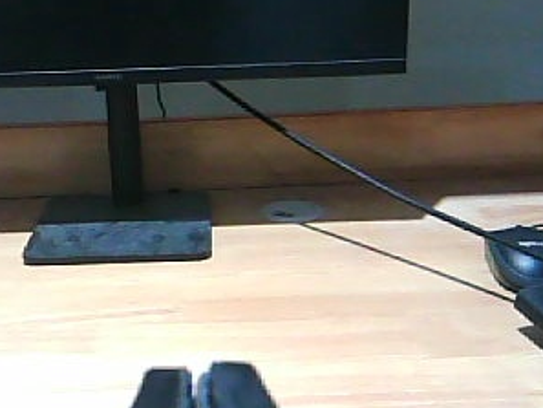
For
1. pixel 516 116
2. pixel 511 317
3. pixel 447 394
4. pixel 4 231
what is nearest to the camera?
pixel 447 394

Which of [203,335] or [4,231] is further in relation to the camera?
[4,231]

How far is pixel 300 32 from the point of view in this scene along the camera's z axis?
32.17 inches

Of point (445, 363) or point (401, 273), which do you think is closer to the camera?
point (445, 363)

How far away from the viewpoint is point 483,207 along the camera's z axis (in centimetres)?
95.2

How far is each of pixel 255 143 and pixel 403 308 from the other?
1.124 feet

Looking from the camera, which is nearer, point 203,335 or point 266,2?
point 203,335

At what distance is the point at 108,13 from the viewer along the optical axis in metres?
0.798

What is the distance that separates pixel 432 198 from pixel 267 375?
416 mm

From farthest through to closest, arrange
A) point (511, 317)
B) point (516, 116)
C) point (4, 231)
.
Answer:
point (516, 116), point (4, 231), point (511, 317)

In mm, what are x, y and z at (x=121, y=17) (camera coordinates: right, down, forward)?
(-134, -167, 800)

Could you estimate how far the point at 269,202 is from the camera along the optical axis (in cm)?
96.5

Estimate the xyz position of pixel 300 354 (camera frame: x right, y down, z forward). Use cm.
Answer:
(2.1, 10.8, 65.3)

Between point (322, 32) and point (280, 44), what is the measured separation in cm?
3.9

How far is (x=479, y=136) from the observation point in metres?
1.044

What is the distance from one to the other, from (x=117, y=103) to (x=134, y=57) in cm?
10.2

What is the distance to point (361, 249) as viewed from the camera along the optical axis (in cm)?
84.0

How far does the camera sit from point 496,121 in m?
1.043

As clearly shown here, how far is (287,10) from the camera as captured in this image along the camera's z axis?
0.811m

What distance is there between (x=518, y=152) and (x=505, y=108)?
0.175 ft

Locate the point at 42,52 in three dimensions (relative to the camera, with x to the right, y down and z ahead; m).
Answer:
(-0.206, -0.137, 0.802)

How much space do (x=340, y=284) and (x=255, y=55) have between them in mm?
221

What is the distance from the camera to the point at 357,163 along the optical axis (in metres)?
1.035
